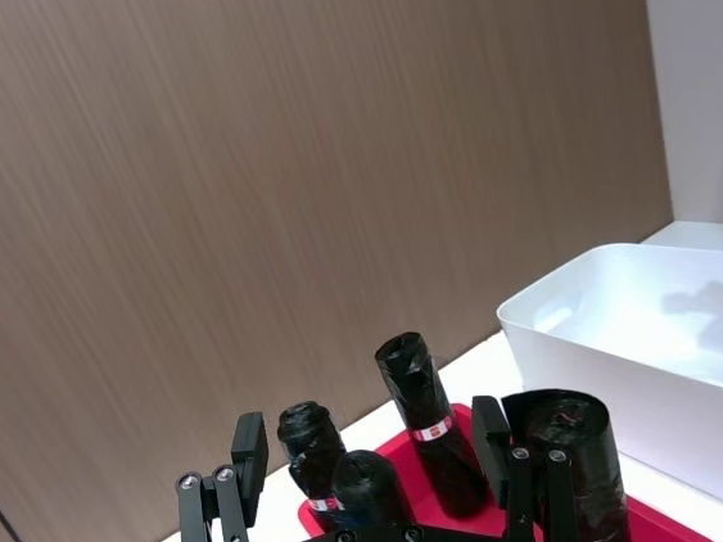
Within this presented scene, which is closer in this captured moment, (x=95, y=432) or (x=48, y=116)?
(x=48, y=116)

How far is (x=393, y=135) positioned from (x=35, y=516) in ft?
1.748

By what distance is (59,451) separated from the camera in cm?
47.1

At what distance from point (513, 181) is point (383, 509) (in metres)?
0.514

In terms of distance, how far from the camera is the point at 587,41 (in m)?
0.705

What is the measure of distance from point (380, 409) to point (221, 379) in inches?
8.24

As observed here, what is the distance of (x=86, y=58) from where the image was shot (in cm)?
44.1

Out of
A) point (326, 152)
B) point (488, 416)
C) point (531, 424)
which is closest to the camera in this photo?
point (488, 416)

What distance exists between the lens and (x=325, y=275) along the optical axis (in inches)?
22.78

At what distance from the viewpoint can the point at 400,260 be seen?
2.043ft

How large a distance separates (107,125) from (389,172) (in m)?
0.304

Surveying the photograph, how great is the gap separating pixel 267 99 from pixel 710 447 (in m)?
0.485

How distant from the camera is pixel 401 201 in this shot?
0.610 m

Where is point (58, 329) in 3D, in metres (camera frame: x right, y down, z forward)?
(-0.280, 0.054, 0.459)

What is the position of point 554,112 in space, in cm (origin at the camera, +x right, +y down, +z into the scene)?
(26.6, -22.0, 69.8)

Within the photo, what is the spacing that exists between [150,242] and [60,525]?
284 millimetres

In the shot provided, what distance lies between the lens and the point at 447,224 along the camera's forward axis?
647mm

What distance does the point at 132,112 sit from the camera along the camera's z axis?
0.464 meters

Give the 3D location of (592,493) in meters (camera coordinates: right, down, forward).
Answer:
(0.121, 0.117, 0.271)

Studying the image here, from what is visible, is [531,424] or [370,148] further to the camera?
[370,148]

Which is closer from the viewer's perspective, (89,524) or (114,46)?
(114,46)

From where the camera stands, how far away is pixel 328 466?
36.6cm

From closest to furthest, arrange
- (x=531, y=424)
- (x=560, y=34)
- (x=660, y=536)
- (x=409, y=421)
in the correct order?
(x=531, y=424) < (x=660, y=536) < (x=409, y=421) < (x=560, y=34)
